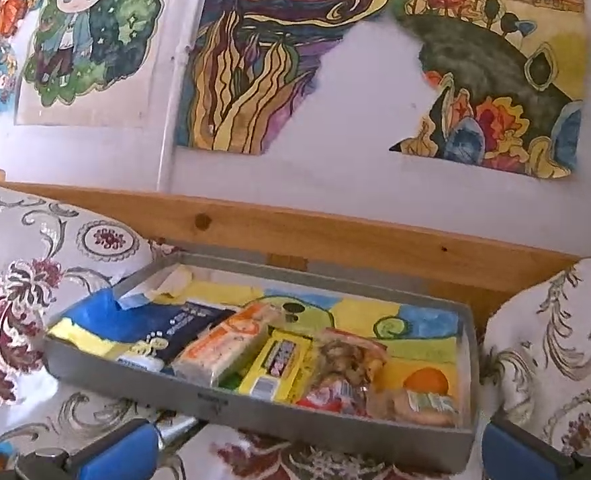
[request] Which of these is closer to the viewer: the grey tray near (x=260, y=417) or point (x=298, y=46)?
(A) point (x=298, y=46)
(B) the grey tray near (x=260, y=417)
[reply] B
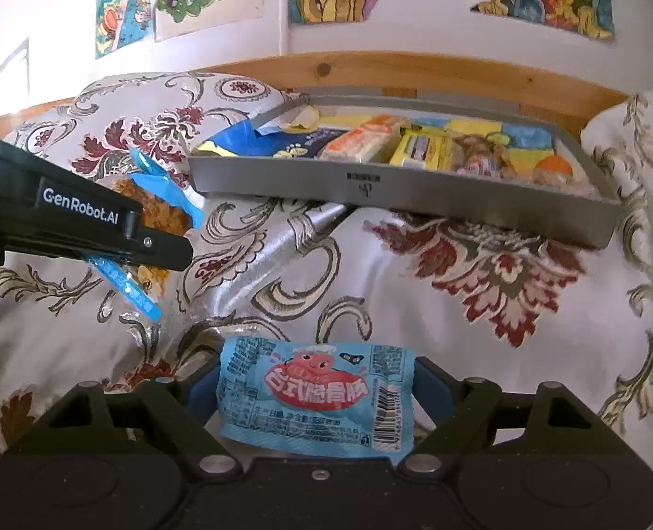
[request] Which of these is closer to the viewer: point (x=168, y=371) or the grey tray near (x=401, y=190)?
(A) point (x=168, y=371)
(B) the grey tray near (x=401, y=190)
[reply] A
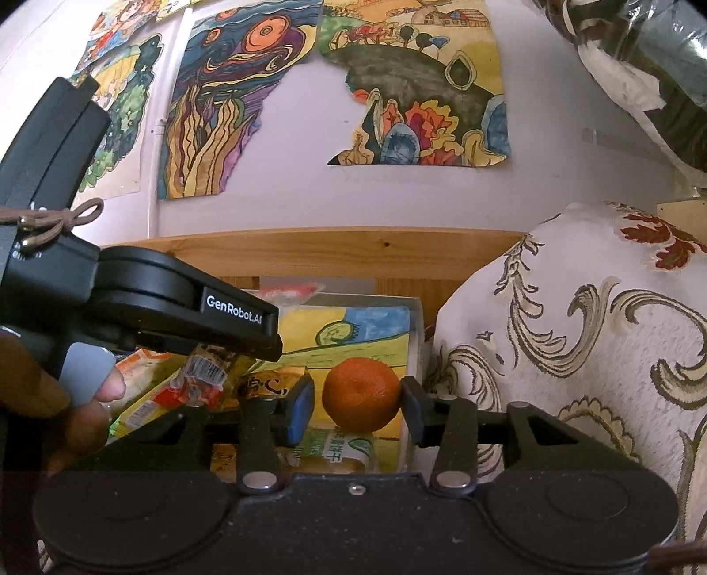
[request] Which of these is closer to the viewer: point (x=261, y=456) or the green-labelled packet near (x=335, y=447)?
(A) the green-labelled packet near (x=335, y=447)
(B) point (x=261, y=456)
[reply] B
